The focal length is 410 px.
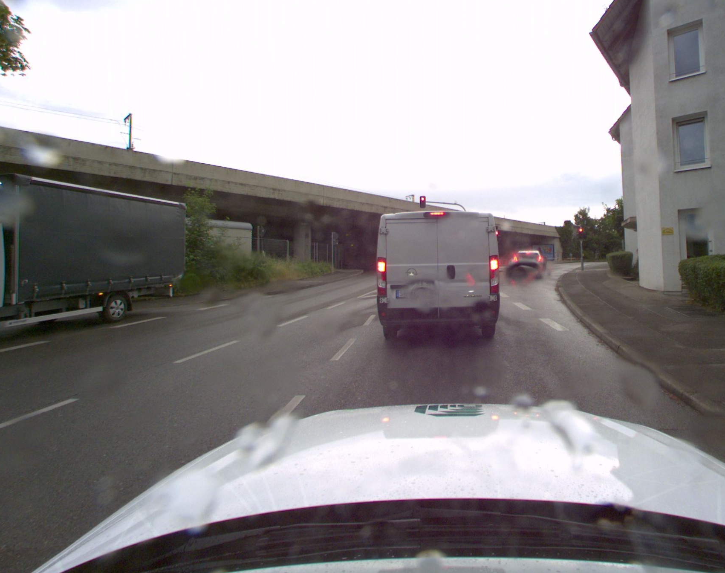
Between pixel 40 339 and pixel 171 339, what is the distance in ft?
9.54

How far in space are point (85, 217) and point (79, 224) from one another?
8.3 inches

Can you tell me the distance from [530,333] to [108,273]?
10.1 meters

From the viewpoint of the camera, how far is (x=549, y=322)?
8285 mm

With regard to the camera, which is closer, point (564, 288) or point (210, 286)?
point (564, 288)

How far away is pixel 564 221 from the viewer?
67992 mm

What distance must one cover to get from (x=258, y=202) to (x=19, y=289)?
86.8ft

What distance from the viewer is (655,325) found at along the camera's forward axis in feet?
22.0

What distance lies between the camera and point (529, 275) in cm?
2372

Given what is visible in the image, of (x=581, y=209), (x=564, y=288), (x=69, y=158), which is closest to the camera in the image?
(x=564, y=288)

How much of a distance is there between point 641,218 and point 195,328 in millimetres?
14001

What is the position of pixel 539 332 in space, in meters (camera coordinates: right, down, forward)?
(3.34, 0.87, 7.39)

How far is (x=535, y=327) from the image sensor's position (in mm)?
7800

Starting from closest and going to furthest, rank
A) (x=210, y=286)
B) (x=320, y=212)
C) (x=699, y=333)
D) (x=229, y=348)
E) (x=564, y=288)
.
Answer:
(x=699, y=333) → (x=229, y=348) → (x=564, y=288) → (x=210, y=286) → (x=320, y=212)

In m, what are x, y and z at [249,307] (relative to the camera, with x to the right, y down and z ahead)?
(-3.30, 0.58, 13.81)

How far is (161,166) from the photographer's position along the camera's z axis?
28.5 meters

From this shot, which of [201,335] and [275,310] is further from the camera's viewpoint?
[275,310]

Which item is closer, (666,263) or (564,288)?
(666,263)

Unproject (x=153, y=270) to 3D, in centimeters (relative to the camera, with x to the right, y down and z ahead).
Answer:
(-560, -50, 1287)

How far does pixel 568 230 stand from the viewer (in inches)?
2622

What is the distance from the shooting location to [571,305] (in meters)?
10.1

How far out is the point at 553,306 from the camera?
1071cm

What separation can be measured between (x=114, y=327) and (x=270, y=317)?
3.34 metres
